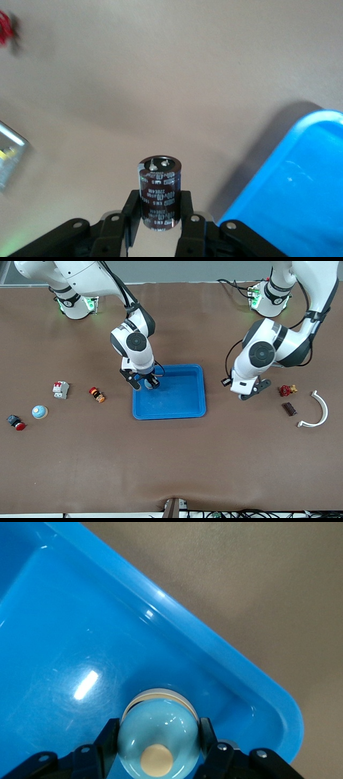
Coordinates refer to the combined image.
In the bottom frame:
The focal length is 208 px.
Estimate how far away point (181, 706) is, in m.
0.14
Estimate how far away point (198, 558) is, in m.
0.16
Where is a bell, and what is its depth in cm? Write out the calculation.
Location: (154, 722)
Endpoints: (118, 733), (199, 733)
Span in the image = 199 - 118 = 81 px
Physical span ≈ 5.3 cm
Depth = focal length × physical span / span in the image = 208 × 5.3 / 81 = 13.6 cm
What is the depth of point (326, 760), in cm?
17.7
